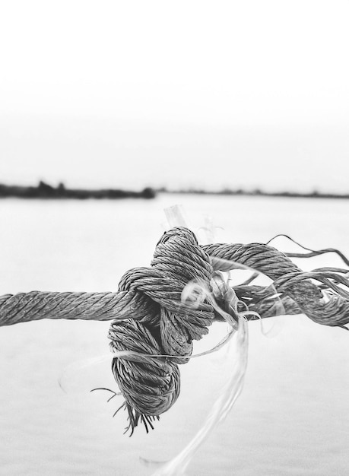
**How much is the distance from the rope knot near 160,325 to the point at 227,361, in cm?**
Looks like 4.1 cm.

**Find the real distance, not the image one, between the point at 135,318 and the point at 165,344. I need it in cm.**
Somewhere around 2.1 cm.

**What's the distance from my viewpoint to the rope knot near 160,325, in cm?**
48.8 cm from the camera.

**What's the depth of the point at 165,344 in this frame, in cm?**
Estimated at 48.4 cm.

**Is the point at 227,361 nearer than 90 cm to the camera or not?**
Yes

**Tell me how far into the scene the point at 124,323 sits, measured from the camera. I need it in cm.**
It's 48.7 cm away.

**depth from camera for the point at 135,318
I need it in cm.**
Roughly 48.4 cm from the viewpoint.

